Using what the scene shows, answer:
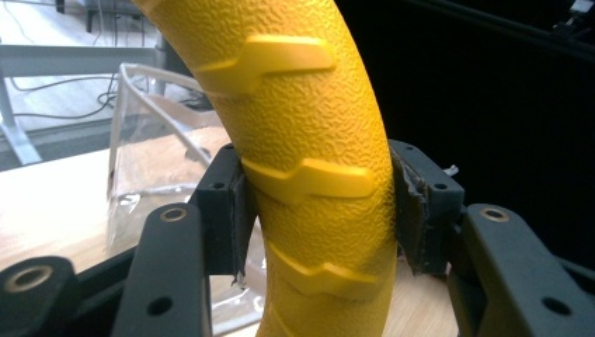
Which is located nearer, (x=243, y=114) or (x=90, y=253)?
(x=243, y=114)

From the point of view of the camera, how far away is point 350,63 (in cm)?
7.7

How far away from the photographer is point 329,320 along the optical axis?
3.54 inches

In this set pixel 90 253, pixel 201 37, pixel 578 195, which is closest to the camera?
pixel 201 37

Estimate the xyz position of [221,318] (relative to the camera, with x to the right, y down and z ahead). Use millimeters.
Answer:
(-86, 168, 341)

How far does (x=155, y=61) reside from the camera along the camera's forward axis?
1.91 metres

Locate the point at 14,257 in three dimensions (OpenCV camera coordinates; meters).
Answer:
(-0.316, 0.099, 0.339)

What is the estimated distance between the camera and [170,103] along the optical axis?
1.241 feet

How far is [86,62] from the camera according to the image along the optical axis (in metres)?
1.65

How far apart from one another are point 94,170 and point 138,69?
24.1 cm

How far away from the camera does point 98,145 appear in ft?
5.39

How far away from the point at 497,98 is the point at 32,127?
2.18 metres

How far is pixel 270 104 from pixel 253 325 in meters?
0.34

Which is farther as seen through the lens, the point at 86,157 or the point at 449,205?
the point at 86,157

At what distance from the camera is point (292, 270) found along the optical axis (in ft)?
0.28

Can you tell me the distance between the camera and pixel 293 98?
0.07 metres

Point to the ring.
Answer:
(309,134)

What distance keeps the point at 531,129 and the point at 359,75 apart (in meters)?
1.23
